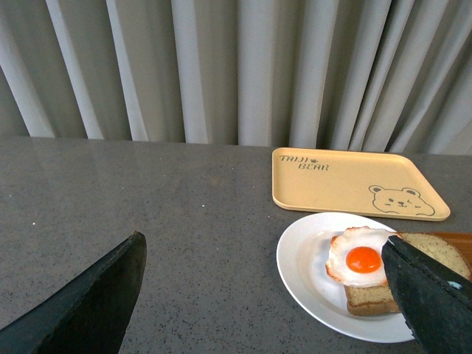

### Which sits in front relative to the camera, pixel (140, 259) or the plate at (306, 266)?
Pixel (140, 259).

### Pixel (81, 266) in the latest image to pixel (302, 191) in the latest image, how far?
38.7 cm.

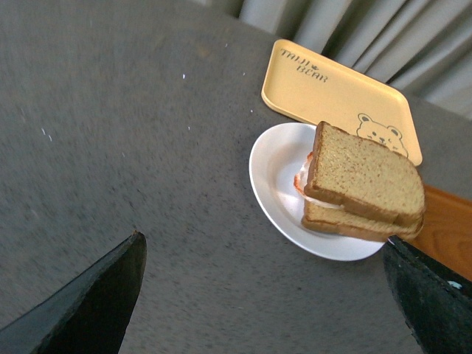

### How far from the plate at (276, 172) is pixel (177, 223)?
14.7 cm.

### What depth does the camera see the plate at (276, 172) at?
38.3 cm.

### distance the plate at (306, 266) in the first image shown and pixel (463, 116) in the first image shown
53.1 cm.

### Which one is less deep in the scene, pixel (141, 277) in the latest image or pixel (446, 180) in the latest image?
Pixel (141, 277) in the latest image.

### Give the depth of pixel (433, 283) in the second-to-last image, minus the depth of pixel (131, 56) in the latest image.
-34.9 cm.

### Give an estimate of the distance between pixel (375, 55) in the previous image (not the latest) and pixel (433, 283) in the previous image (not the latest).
62.6 cm.

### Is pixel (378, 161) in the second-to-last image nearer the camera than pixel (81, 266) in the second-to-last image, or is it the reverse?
Pixel (81, 266) in the second-to-last image.

